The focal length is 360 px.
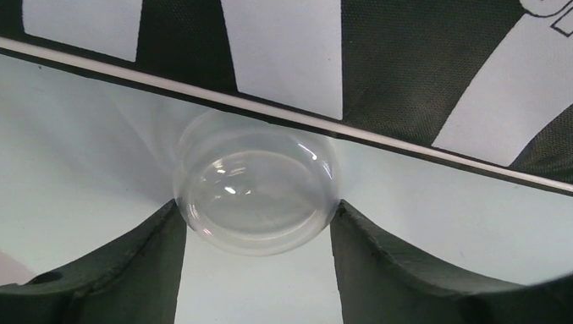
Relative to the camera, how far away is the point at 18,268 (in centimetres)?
16.9

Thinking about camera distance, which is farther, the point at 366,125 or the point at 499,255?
the point at 499,255

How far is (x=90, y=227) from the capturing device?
154 millimetres

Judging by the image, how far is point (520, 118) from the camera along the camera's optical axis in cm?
10.8

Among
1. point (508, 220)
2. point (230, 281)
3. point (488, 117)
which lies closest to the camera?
point (488, 117)

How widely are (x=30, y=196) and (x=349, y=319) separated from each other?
132 millimetres

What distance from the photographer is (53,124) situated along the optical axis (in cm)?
12.2

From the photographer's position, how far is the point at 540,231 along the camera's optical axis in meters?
0.17

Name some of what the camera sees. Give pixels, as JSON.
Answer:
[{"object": "clear cap", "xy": [256, 183]}]

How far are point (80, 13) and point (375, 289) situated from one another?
10.0cm

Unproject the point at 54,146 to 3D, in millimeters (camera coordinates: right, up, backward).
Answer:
(-85, 6, -127)

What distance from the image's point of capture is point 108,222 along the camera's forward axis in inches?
6.00

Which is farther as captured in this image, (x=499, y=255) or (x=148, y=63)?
(x=499, y=255)

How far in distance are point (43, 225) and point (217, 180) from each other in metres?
0.09

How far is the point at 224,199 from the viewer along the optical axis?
5.37 inches

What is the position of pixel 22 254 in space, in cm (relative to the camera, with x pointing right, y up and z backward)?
(-12.5, -4.4, -16.3)

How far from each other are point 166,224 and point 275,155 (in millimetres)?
44

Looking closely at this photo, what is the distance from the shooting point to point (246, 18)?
0.09 m
